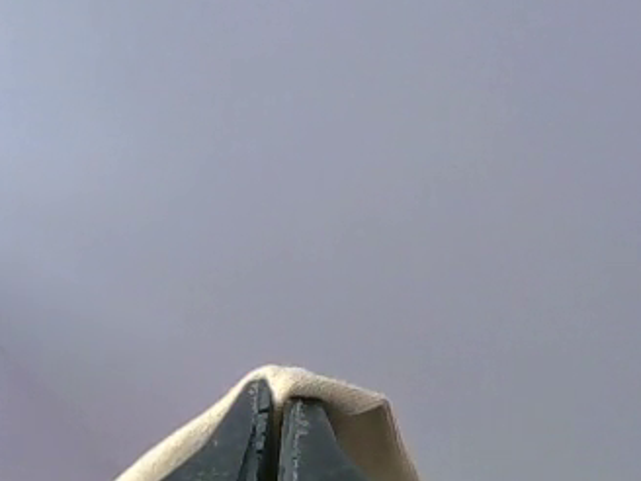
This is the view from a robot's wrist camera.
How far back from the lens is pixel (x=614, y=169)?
0.747 metres
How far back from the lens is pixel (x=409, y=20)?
0.742 metres
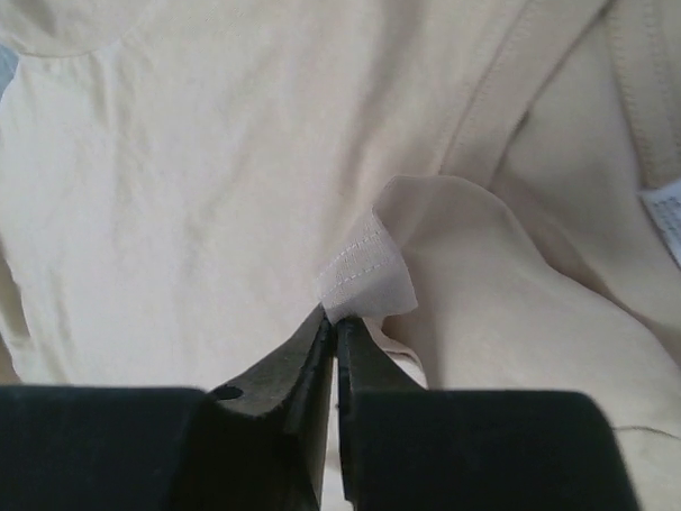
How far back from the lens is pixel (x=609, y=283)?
0.149 metres
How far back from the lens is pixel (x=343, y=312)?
0.130 metres
